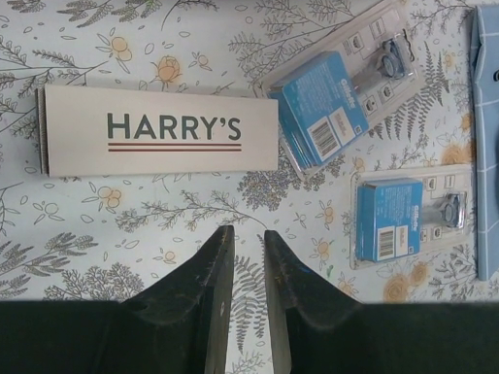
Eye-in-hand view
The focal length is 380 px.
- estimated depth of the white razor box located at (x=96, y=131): 24 centimetres
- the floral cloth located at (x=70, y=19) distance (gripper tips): 21 centimetres
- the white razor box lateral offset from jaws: 10 centimetres left
